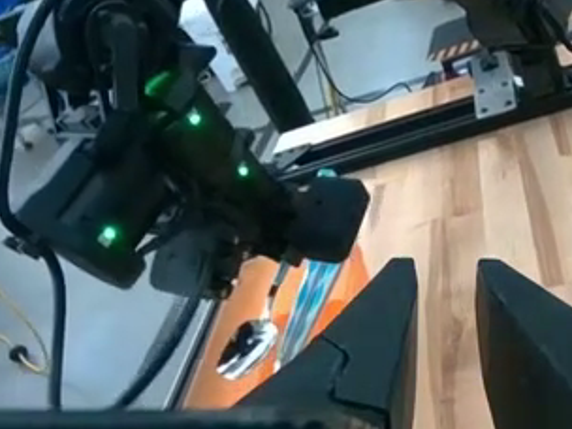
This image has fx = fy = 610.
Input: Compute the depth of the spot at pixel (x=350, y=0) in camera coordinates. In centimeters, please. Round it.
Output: 106
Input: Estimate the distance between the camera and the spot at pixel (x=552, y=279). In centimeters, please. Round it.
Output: 49
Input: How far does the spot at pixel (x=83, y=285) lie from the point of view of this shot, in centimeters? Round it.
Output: 296
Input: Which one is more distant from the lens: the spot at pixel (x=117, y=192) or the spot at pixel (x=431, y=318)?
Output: spot at pixel (x=431, y=318)
